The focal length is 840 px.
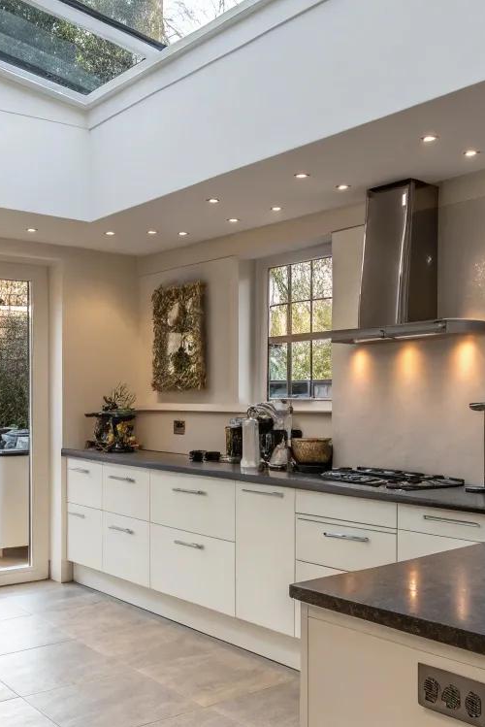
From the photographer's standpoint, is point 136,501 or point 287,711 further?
point 136,501

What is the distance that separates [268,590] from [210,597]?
1.55ft

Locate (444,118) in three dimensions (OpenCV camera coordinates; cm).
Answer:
(71, -86, 294)

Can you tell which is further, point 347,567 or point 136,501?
point 136,501

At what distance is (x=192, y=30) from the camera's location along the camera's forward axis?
375 centimetres

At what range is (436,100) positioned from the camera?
274 centimetres

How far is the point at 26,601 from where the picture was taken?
510 cm

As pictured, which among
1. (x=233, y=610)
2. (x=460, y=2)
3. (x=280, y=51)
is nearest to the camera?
(x=460, y=2)

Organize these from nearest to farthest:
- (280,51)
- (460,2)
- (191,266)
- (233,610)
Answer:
1. (460,2)
2. (280,51)
3. (233,610)
4. (191,266)

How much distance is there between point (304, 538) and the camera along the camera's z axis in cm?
375

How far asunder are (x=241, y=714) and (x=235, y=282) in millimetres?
2567

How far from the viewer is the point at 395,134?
311 cm

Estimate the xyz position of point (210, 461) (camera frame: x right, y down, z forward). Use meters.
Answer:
(-0.19, 0.57, 4.96)

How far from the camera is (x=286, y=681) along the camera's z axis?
3.77m

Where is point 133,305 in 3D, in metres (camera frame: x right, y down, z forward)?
(-0.79, -0.42, 5.98)

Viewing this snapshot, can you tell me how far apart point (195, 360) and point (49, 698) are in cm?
237

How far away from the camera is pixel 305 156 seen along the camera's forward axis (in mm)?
3419

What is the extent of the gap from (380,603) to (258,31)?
8.49ft

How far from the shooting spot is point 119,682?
12.2 feet

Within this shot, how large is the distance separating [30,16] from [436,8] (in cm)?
206

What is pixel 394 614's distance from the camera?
1600mm

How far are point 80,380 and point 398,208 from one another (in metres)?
2.72

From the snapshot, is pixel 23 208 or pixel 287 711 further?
pixel 23 208
